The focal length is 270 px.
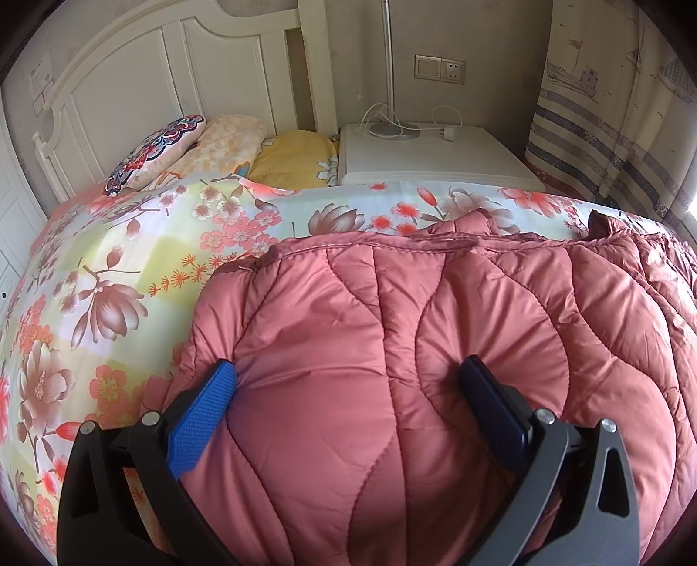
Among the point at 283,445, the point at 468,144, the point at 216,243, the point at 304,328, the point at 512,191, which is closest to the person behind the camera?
the point at 283,445

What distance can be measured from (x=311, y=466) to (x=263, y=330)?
0.199 ft

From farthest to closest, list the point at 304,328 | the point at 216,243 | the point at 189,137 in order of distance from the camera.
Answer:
the point at 189,137 > the point at 216,243 > the point at 304,328

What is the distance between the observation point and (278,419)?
8.8 centimetres

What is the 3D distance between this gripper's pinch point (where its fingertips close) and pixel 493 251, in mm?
98

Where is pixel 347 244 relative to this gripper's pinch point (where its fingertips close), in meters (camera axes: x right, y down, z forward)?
(0.000, -0.056, 0.003)

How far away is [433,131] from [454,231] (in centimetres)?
73.6

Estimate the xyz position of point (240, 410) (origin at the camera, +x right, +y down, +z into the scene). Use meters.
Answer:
(-0.043, 0.050, 0.094)

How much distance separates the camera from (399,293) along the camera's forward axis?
4.78 inches

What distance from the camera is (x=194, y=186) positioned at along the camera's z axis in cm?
21.8

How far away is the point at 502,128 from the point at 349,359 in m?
1.063

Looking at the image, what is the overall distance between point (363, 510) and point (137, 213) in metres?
0.269

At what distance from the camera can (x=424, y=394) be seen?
0.097 metres

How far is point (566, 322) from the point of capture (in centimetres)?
10.0

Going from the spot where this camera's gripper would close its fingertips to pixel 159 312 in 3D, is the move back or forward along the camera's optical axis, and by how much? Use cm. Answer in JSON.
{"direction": "forward", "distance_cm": 2.6}

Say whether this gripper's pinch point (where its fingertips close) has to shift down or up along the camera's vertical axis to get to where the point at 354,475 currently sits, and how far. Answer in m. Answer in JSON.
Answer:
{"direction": "down", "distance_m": 0.029}

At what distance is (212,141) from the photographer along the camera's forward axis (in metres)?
0.570

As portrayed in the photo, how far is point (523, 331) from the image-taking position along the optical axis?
105 mm

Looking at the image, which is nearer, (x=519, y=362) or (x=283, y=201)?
(x=519, y=362)

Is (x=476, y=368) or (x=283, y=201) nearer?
(x=476, y=368)

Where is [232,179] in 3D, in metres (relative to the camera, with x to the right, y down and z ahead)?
(-0.117, -0.109, 0.240)

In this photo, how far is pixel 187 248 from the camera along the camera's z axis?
191mm

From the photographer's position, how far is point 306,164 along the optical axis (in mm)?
612

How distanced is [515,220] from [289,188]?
1.581 ft

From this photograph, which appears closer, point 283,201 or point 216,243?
point 216,243

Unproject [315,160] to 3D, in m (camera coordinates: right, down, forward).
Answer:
(-0.081, -0.319, 0.624)

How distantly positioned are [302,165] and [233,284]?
0.570 meters
